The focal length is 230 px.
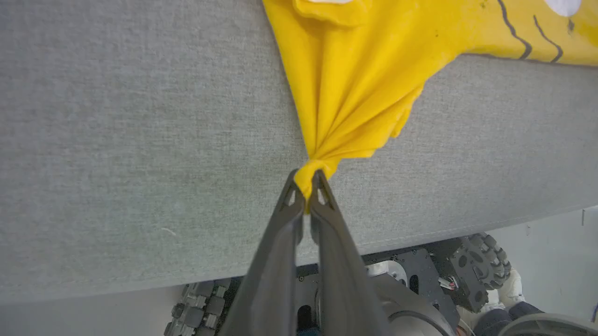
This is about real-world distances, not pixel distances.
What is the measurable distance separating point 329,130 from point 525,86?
200 mm

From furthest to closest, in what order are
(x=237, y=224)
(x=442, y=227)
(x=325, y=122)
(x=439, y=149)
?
1. (x=442, y=227)
2. (x=439, y=149)
3. (x=237, y=224)
4. (x=325, y=122)

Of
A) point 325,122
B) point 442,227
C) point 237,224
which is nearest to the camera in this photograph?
point 325,122

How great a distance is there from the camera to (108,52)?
0.332 feet

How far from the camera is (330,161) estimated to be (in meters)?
0.107

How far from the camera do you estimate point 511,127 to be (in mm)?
190

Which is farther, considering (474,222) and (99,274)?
(474,222)

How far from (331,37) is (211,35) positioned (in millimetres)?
59

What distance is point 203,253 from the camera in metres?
0.137

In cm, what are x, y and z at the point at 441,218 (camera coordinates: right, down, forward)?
(12.1, 5.0, 19.1)

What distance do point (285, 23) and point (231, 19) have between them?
28 mm

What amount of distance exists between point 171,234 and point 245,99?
87 mm

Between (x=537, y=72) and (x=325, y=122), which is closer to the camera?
(x=325, y=122)

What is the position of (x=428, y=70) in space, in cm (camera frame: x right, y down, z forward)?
(7.0, -4.8, 12.1)

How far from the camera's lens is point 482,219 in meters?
0.209

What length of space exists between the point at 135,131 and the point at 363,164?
0.435ft

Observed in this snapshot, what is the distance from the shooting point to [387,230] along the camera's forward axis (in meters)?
0.174

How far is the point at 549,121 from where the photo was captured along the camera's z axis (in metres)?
0.207

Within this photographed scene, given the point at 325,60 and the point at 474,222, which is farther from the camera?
the point at 474,222

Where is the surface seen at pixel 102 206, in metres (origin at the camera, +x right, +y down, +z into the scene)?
(-0.101, 0.024, 0.114)

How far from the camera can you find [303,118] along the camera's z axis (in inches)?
4.59

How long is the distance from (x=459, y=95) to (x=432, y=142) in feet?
0.130

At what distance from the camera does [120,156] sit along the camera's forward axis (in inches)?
4.37
